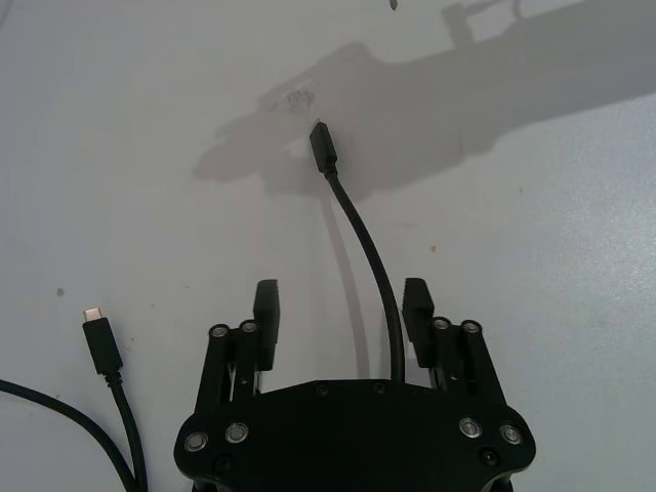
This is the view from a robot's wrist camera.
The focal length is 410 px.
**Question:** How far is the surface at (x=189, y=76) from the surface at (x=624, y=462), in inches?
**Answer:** Just about 13.8 in.

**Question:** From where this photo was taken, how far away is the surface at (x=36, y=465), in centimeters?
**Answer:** I'd estimate 22.3 cm.

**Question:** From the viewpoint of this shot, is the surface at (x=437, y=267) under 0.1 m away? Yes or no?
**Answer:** No.

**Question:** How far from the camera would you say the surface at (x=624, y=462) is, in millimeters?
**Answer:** Around 163 mm.

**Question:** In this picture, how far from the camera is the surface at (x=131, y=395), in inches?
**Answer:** Approximately 9.0 in.

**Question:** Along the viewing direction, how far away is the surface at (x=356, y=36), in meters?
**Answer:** That's 0.274 m.

